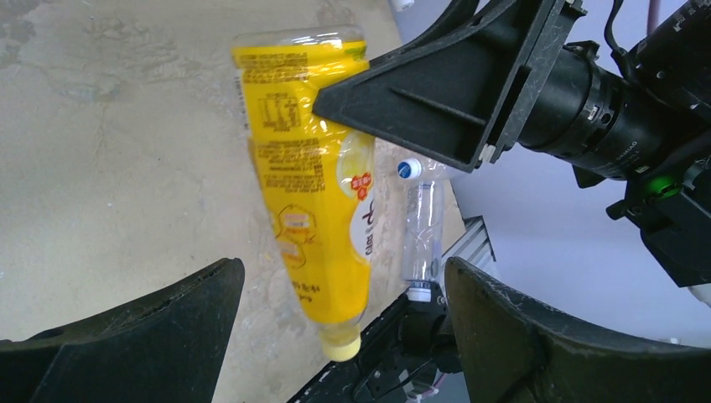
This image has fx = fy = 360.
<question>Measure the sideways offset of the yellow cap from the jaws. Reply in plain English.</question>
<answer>Maybe 0.8cm to the left.</answer>
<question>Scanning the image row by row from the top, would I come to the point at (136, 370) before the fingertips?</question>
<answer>No.</answer>
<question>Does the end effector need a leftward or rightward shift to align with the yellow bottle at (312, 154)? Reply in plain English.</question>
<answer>The yellow bottle? left.</answer>
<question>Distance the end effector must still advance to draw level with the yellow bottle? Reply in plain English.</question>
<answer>Looks like 5.6cm.</answer>
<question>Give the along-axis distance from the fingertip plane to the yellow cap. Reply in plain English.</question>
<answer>Around 1.0cm to go.</answer>
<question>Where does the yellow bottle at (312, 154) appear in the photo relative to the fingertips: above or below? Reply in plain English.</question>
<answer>In the photo, the yellow bottle at (312, 154) is above the fingertips.</answer>
